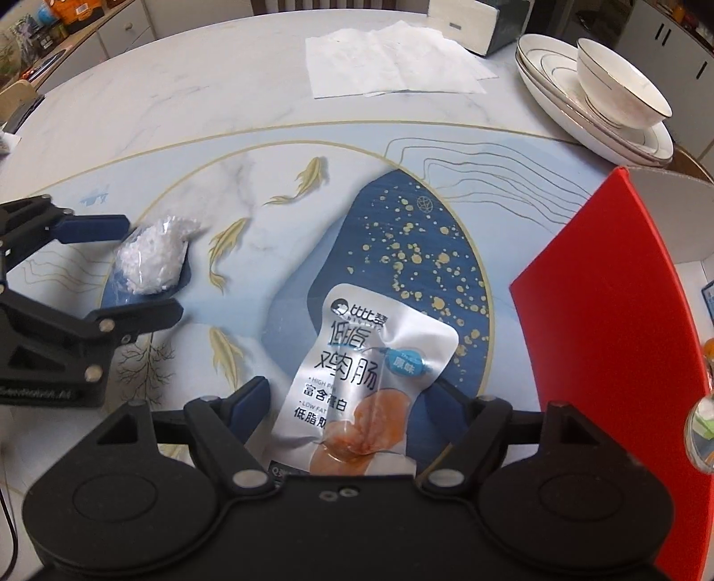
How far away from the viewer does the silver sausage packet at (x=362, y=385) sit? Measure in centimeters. Around 15.2 cm
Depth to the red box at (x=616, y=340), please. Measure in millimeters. Around 106 mm
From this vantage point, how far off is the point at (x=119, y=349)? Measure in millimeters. Around 172 mm
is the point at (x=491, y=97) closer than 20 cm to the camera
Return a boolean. False
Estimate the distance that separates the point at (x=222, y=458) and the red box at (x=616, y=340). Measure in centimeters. Around 14.5 cm
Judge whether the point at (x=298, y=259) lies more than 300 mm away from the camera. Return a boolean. False
